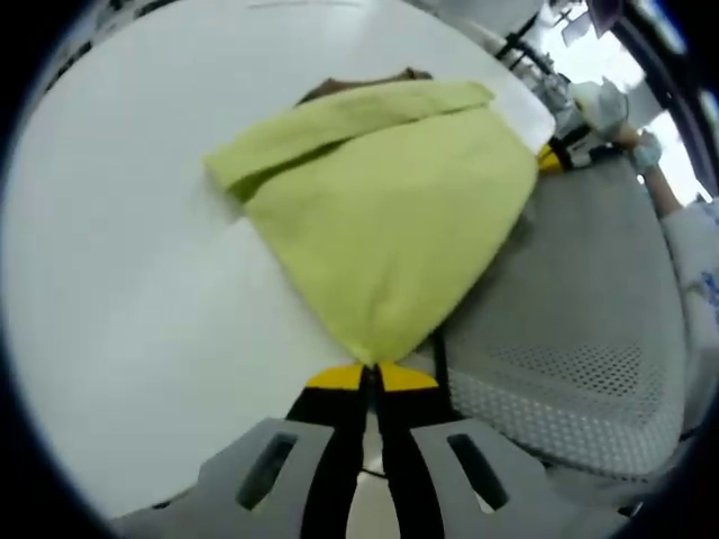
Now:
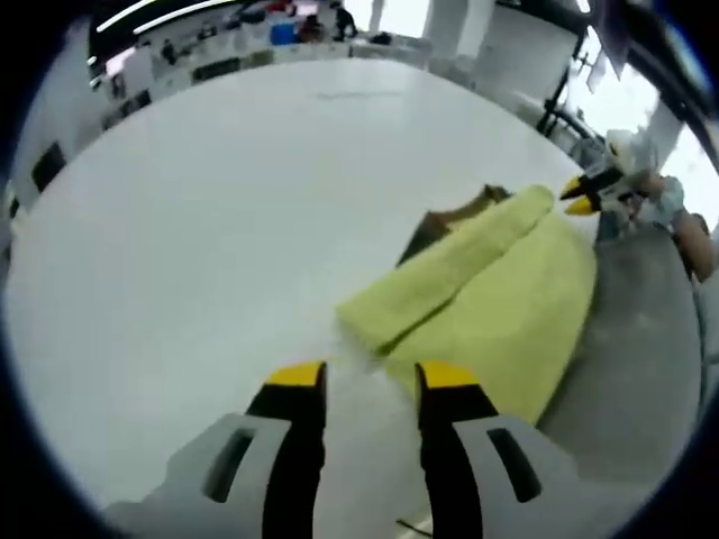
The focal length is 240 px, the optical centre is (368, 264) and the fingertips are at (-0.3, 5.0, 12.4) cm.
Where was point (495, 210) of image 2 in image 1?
[410, 83]
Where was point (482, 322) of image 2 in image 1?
[368, 171]
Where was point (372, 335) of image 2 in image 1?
[225, 174]
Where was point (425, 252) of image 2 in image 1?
[306, 103]
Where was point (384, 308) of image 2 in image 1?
[247, 150]
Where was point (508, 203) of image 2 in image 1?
[428, 82]
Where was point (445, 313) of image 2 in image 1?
[323, 160]
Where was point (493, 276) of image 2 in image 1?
[393, 134]
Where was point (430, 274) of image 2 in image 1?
[308, 122]
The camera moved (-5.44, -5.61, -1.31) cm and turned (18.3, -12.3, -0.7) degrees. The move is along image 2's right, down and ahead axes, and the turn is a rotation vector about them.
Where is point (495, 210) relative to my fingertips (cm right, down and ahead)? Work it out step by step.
In image 1: (410, 83)
Lens distortion: too large to triangulate
Depth ~ 24.2 cm
Right of the camera ~ 14.6 cm
Down from the camera ~ -6.1 cm
From the fingertips = (right, down, depth) - fingertips = (14.6, -6.1, 24.2) - (-0.3, 5.0, 12.4) = (14.9, -11.1, 11.8) cm
Would the fingertips close on that exact spot? no
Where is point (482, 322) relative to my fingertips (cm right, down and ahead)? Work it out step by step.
In image 1: (368, 171)
Lens distortion: too large to triangulate
Depth ~ 16.6 cm
Right of the camera ~ 8.8 cm
Down from the camera ~ 4.5 cm
From the fingertips = (right, down, depth) - fingertips = (8.8, 4.5, 16.6) - (-0.3, 5.0, 12.4) = (9.1, -0.5, 4.2) cm
Would the fingertips close on that exact spot? no
